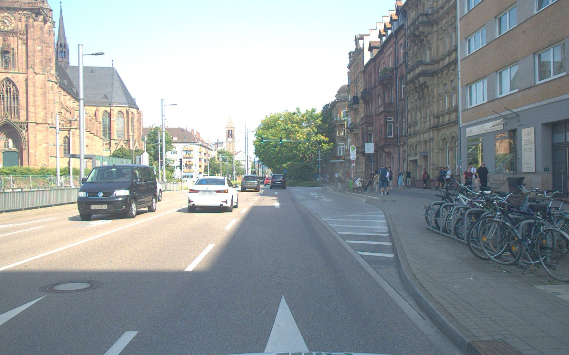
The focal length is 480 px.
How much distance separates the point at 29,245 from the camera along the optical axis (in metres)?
10.5

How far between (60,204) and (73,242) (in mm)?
15683

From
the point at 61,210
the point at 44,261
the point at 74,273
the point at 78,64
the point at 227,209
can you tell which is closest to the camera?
the point at 74,273

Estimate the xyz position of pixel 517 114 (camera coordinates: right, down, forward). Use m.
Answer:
(12.56, -3.16, 26.27)

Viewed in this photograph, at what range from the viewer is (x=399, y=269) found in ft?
25.6

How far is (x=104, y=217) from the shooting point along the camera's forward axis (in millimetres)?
17880

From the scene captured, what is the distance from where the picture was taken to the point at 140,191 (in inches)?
711

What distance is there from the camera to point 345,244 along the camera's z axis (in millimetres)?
10586

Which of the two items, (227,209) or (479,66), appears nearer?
(227,209)

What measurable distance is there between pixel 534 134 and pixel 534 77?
2.79 meters

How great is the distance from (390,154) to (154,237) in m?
45.6

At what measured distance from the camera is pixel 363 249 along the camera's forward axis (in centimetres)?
977

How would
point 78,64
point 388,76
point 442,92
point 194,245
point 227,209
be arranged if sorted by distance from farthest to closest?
1. point 388,76
2. point 442,92
3. point 78,64
4. point 227,209
5. point 194,245

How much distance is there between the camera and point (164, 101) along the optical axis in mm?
47810

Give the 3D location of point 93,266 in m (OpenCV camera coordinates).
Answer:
(-3.19, 1.44, 7.81)

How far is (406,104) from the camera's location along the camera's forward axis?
4807cm

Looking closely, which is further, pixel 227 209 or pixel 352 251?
pixel 227 209

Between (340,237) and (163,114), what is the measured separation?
3932cm

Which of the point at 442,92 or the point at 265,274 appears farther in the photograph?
the point at 442,92

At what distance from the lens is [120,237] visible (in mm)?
11557

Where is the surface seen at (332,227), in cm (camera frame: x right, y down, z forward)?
(124, 147, 1380)

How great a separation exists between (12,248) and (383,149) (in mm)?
47893

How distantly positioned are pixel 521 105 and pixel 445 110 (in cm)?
1213
